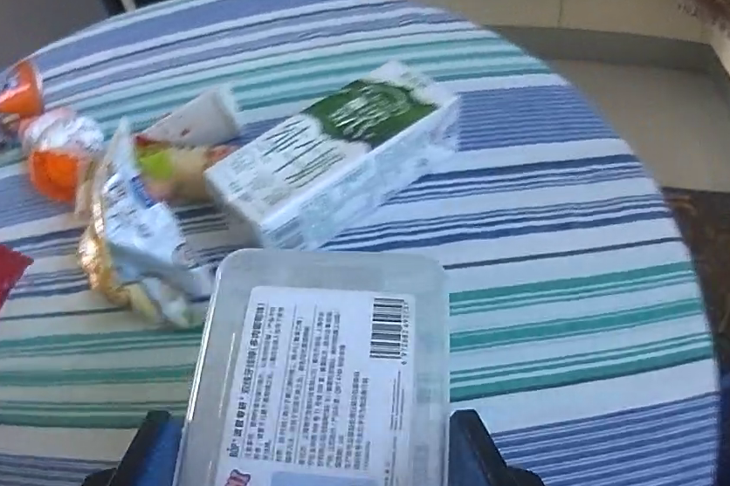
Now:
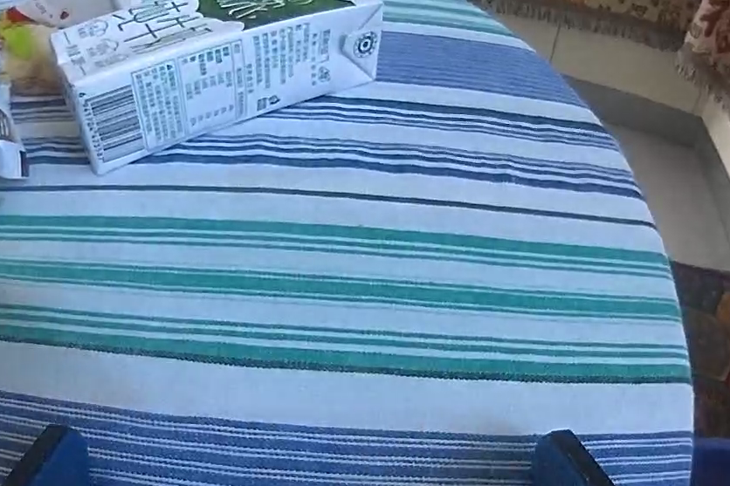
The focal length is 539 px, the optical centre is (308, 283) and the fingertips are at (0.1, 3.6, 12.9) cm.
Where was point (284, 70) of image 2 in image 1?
[397, 170]
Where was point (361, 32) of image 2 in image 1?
[445, 125]
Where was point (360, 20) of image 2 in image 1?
[444, 117]
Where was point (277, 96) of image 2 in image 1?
[393, 187]
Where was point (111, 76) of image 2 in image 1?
[284, 212]
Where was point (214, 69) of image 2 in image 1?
[352, 187]
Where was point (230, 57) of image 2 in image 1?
[362, 175]
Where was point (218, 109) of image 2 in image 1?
[356, 211]
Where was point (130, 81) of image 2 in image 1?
[298, 213]
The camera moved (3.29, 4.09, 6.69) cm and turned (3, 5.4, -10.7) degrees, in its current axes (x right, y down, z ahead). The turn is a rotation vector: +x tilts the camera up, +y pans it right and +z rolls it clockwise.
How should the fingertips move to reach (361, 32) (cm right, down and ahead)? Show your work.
In image 1: (445, 125)
Lens distortion: too large to triangulate
Estimated depth ~ 18.0 cm
Right of the camera ~ 1.9 cm
Down from the camera ~ -9.1 cm
From the fingertips = (right, down, depth) - fingertips = (1.9, -9.1, 18.0) - (0.1, 3.6, 12.9) = (1.8, -12.7, 5.1) cm
Between the fingers? no
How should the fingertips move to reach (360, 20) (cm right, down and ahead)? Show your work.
In image 1: (444, 117)
Lens distortion: too large to triangulate
Estimated depth ~ 17.6 cm
Right of the camera ~ 1.9 cm
Down from the camera ~ -9.4 cm
From the fingertips = (right, down, depth) - fingertips = (1.9, -9.4, 17.6) - (0.1, 3.6, 12.9) = (1.8, -13.0, 4.7) cm
Between the fingers? no
